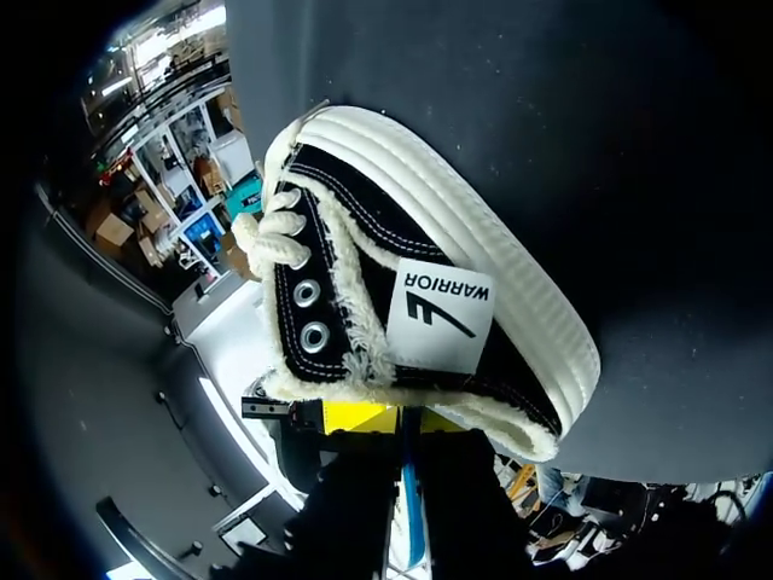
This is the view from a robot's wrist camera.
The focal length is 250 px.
[request] Can I get the width of the white label? Round it.
[reply] around 3 cm
[request] I'd like to know the distance between the shoe at column 366, row 206 and the white label at column 441, row 308. Round it.
[reply] around 5 cm
[request] So how far away from us is the white label in this picture? Round it.
[reply] around 8 cm
